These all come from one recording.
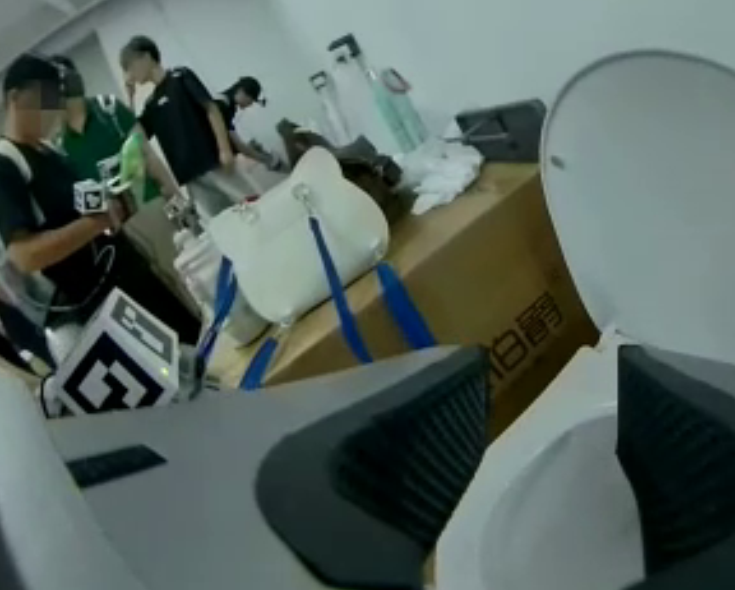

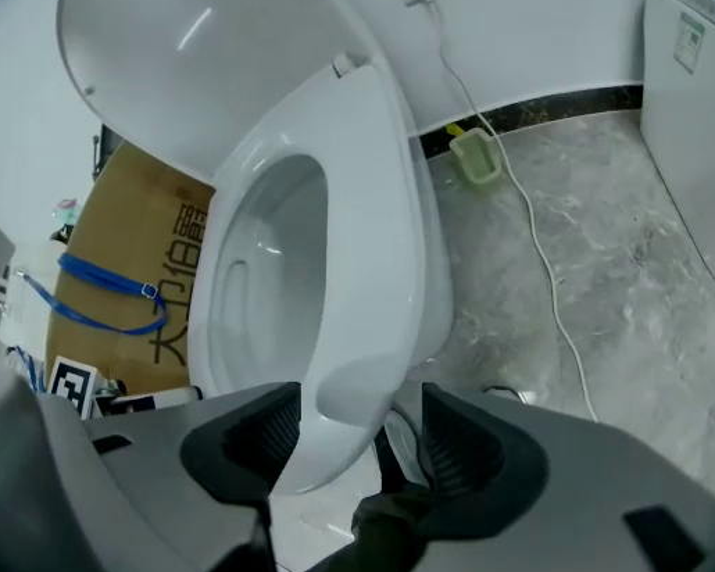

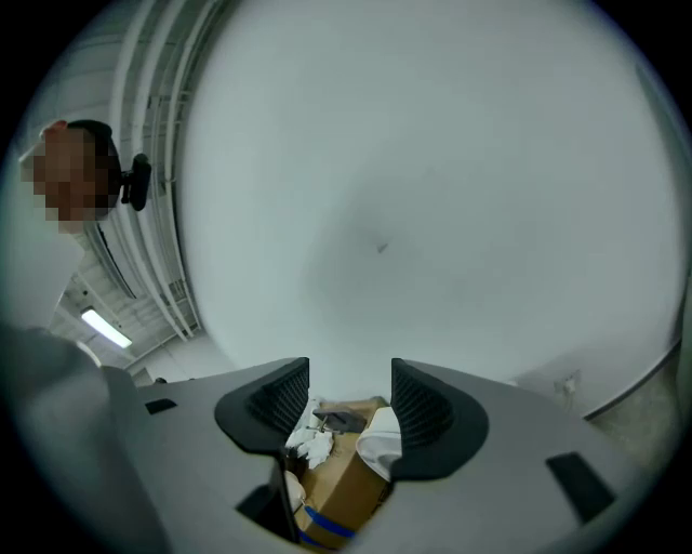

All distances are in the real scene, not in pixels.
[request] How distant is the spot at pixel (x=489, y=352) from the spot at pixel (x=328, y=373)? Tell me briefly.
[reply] Around 61.2cm, point to point.
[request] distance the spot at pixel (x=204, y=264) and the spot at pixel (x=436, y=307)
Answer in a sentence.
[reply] That's roughly 149.5cm.
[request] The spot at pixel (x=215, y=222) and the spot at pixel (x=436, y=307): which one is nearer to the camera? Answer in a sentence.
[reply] The spot at pixel (x=436, y=307) is closer.
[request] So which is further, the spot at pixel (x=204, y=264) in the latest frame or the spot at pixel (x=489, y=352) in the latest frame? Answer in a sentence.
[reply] The spot at pixel (x=204, y=264) in the latest frame sits farther back.
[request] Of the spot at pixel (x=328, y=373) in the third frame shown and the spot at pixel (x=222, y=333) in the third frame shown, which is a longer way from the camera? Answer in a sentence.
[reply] The farther one is the spot at pixel (x=222, y=333) in the third frame shown.
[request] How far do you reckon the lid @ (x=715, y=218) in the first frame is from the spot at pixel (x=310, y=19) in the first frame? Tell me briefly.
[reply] Straight line: 240.9cm.
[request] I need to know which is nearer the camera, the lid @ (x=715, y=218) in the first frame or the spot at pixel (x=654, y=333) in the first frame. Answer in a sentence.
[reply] The lid @ (x=715, y=218) in the first frame is nearer.
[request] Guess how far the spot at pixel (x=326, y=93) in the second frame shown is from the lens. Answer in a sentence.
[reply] The depth is 16.6cm.
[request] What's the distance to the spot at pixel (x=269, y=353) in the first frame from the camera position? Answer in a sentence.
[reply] I'd say 58.9cm.
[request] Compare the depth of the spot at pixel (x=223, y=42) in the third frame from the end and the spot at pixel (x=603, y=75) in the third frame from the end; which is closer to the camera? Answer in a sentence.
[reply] The spot at pixel (x=603, y=75) in the third frame from the end is nearer.
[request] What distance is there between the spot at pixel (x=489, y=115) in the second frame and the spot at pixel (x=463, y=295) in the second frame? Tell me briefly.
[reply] About 49.1cm, straight-line.
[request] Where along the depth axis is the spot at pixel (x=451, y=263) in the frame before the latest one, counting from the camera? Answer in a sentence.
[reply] It's roughly 47.3cm from the lens.
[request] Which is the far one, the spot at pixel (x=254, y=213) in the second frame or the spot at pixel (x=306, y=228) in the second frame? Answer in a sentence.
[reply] I'd go with the spot at pixel (x=306, y=228) in the second frame.
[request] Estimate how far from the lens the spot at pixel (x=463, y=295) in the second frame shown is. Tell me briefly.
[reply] Around 44.3cm.
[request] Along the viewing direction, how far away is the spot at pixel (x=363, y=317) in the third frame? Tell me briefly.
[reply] Approximately 43.1cm.
